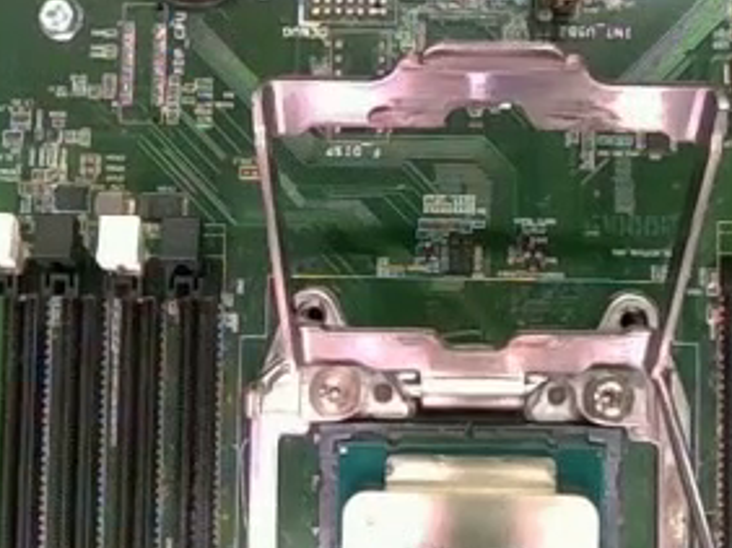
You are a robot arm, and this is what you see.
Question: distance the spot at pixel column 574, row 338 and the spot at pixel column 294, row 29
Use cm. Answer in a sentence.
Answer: Taking depth into account, the spot at pixel column 574, row 338 and the spot at pixel column 294, row 29 are 7.3 centimeters apart.

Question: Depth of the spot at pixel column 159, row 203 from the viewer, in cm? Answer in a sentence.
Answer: The distance from the camera to the spot at pixel column 159, row 203 comes out to 18.4 centimeters.

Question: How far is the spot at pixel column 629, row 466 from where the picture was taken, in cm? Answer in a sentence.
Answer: The estimated depth of the spot at pixel column 629, row 466 from the camera is 17.7 centimeters.

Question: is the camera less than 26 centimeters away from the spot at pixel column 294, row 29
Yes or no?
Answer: Yes

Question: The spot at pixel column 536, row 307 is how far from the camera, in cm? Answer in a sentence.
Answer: From the lens, the spot at pixel column 536, row 307 is about 18.0 centimeters away.

